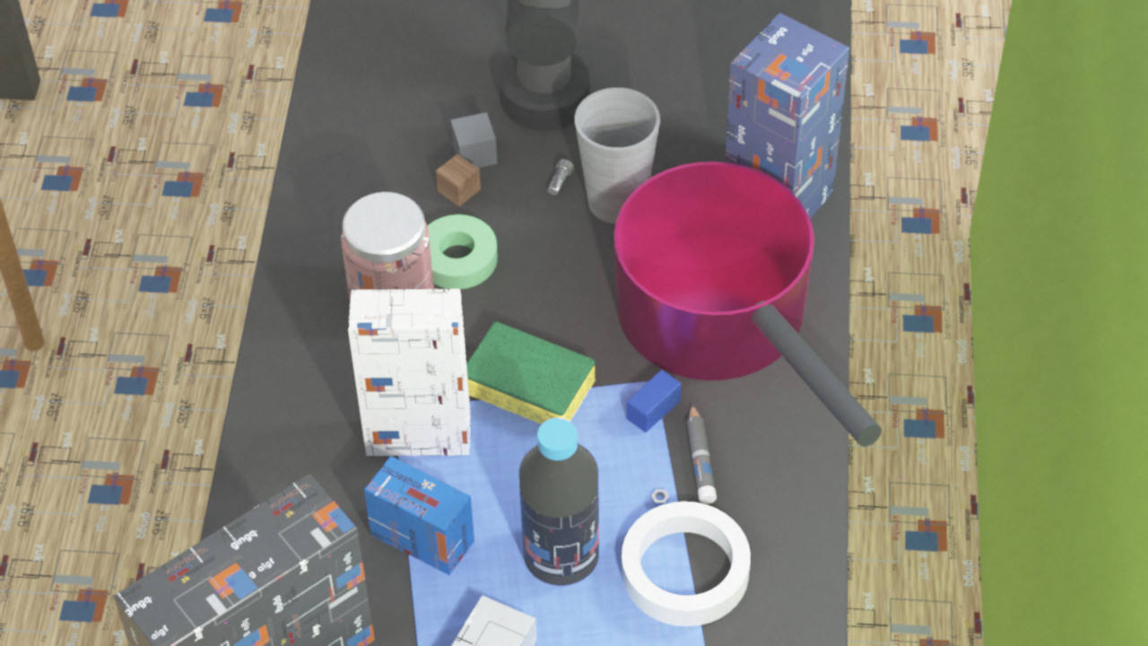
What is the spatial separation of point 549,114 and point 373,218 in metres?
0.264

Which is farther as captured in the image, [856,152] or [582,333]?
[856,152]

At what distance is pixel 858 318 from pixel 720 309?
1.216 metres

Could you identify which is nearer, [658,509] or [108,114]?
[658,509]

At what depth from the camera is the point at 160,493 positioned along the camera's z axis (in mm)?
3116

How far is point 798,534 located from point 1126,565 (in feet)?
0.936

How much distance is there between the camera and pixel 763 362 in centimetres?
204.9

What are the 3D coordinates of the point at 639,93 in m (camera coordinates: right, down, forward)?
(0.058, -0.203, 2.106)

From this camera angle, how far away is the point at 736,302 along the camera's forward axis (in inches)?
82.56

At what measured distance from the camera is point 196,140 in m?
3.499

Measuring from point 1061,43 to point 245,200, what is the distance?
1333mm

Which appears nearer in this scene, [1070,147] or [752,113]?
[752,113]

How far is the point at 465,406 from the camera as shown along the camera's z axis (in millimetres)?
1961

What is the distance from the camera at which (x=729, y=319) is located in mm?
1980

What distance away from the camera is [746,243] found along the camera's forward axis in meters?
2.138

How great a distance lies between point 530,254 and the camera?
213.9 cm

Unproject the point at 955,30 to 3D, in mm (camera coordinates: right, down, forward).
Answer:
(580, -444, 3617)
